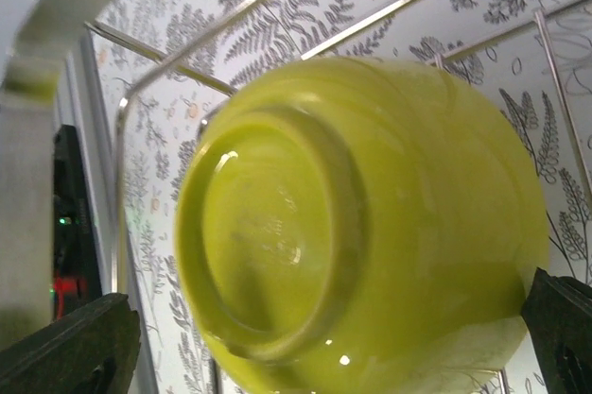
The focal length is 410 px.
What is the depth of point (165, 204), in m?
0.271
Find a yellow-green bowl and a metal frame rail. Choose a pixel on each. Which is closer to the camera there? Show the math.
Yellow-green bowl: pixel (361, 218), depth ≈ 8.0 cm
Metal frame rail: pixel (548, 13), depth ≈ 13.2 cm
Comparison: 8.0 < 13.2
Closer: yellow-green bowl
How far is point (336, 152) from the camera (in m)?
0.081
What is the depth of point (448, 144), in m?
0.088
